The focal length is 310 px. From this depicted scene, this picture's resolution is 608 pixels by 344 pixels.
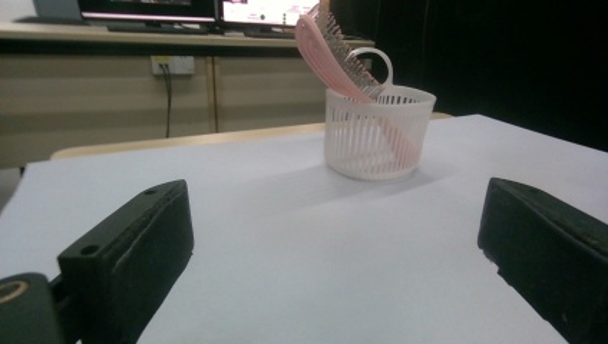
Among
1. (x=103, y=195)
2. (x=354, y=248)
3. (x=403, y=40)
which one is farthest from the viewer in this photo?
(x=403, y=40)

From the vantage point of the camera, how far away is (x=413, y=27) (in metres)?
1.42

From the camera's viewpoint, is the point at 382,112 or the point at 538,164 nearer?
the point at 382,112

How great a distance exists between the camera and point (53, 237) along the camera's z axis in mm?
244

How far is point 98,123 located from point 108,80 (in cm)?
18.7

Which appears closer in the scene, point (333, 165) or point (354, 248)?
point (354, 248)

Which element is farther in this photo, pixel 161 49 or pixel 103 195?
pixel 161 49

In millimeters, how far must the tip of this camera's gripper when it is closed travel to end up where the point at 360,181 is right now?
258

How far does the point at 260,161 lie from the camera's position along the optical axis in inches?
15.68

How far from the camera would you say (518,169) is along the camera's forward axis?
42.9cm

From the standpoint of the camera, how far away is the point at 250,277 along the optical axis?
221mm

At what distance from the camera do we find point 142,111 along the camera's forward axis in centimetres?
134.5

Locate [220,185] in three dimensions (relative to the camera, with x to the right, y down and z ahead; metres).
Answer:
(-0.090, 0.015, 0.336)

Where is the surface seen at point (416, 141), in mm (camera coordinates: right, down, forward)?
(132, -35, 360)

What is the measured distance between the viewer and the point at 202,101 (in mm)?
1448

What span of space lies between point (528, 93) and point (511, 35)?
0.25 m

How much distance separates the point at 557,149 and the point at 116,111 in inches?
57.28

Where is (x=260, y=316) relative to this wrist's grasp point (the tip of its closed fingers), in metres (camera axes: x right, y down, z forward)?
(-0.037, 0.084, 0.081)

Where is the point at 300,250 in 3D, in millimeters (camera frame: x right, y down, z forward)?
(-2, 64, 251)

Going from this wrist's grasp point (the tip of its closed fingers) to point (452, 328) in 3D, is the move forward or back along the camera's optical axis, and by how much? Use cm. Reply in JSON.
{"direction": "forward", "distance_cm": 8.1}

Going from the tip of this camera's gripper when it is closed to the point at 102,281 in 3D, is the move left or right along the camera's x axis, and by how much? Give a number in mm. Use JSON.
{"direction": "left", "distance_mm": 47}

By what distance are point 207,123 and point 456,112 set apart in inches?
46.89

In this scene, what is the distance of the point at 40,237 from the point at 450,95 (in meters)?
1.60

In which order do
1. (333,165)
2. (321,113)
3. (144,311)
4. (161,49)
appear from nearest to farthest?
(144,311) → (333,165) → (161,49) → (321,113)

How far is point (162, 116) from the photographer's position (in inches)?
54.95

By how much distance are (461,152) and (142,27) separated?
5.244 ft

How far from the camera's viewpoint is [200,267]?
0.744 ft
